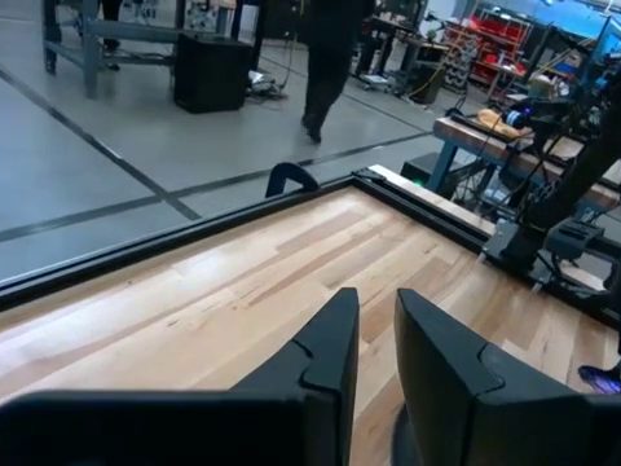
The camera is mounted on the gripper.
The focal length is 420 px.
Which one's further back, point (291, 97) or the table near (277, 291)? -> I think point (291, 97).
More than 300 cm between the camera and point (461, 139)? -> No.
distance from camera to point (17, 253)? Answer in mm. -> Maybe 1854 mm.
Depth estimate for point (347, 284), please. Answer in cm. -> Roughly 60.7 cm from the viewpoint.
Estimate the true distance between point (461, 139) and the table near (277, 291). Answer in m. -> Roughly 1.533 m.
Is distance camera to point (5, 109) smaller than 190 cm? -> No.
